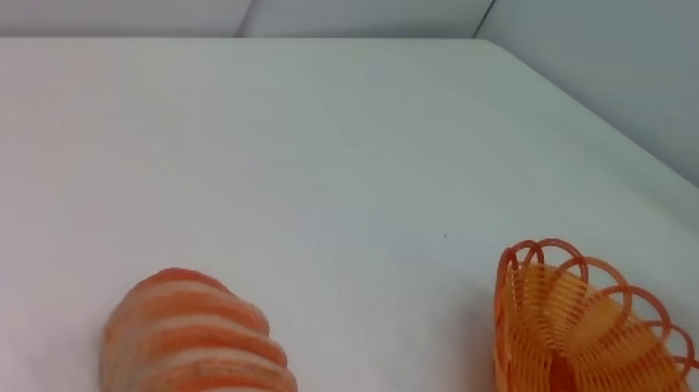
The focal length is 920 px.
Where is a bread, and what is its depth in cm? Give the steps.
Position in the image: (198, 382)
Edge pixels: (101, 371), (289, 371)
Apparent span = 289 - 101 = 188 px
Real span: about 6.5 cm
Distance from the camera = focal length * real span / apparent span = 920 * 6.5 / 188 = 31.8 cm
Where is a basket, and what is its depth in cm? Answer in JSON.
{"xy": [599, 376], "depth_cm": 46.9}
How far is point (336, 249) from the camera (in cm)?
48.6
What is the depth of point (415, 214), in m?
0.56
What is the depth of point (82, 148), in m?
0.45
